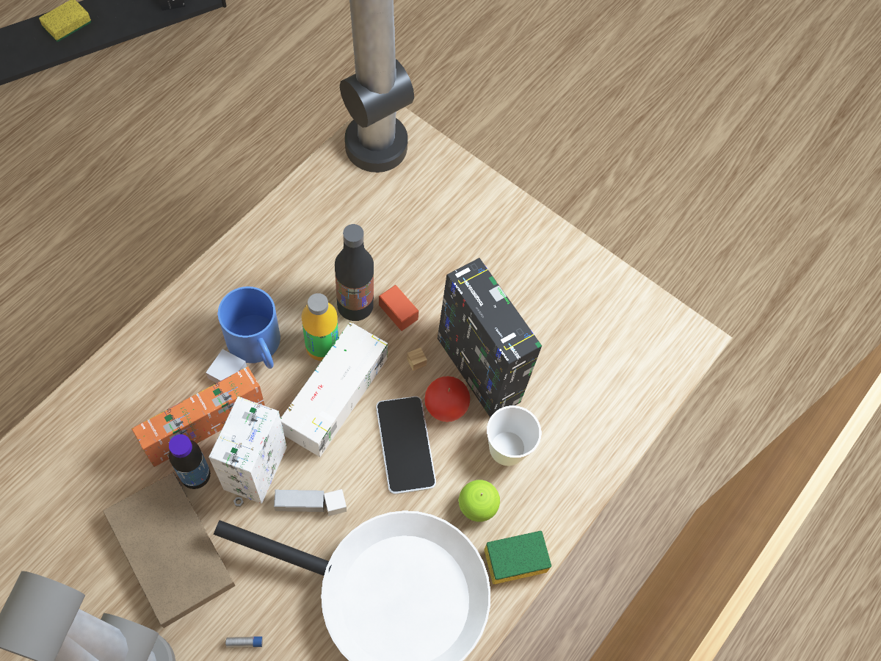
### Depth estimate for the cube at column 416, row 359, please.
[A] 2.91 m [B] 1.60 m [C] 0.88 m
[B]

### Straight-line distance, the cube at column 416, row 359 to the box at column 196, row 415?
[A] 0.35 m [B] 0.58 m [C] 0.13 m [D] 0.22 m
[A]

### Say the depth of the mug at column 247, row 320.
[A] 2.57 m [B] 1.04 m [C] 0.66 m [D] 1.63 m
[D]

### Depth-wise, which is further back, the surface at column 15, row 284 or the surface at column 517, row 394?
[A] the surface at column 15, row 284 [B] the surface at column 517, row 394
[A]

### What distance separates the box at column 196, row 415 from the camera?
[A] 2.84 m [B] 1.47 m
[B]

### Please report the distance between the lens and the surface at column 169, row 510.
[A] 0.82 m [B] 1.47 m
[B]

